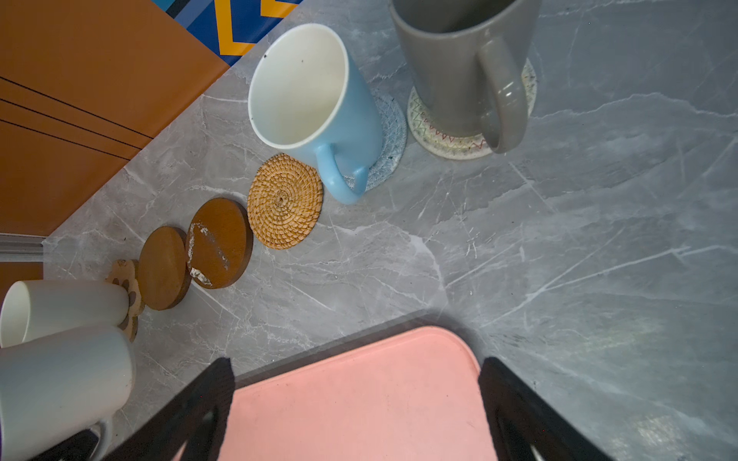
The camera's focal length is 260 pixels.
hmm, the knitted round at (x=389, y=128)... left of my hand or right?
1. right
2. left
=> 1
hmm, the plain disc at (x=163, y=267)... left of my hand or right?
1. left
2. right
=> 1
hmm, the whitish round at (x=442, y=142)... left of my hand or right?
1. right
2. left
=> 1
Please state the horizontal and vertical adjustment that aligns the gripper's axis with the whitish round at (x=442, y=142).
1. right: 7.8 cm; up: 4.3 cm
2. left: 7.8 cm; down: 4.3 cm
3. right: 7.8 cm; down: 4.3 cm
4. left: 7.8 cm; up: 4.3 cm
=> 1
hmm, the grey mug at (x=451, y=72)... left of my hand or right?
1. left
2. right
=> 2
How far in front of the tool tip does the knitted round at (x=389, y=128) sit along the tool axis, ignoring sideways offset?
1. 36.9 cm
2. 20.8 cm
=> 2
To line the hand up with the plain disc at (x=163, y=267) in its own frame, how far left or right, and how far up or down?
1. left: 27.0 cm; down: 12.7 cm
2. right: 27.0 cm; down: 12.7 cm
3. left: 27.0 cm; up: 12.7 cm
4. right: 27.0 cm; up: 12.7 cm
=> 1
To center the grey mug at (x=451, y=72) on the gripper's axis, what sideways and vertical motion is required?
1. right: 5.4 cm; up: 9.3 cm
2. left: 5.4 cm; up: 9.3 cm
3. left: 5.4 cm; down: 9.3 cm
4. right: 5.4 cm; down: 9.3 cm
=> 1
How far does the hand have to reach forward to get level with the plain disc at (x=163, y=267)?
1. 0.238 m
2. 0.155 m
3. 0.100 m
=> 1
